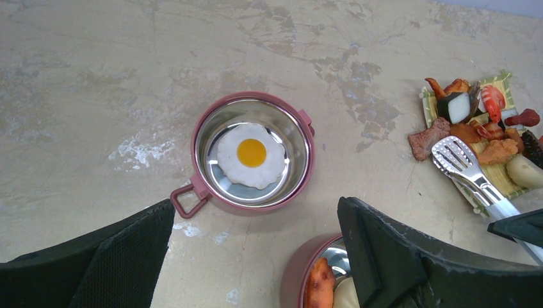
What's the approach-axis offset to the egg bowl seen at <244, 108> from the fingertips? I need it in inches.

~7.9 inches

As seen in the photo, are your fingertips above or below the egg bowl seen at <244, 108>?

below

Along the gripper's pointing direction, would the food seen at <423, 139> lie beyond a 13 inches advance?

no

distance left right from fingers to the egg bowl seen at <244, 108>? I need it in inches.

1.3 inches to the left

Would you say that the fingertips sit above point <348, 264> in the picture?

yes

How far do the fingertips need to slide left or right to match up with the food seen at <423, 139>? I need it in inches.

9.7 inches to the right

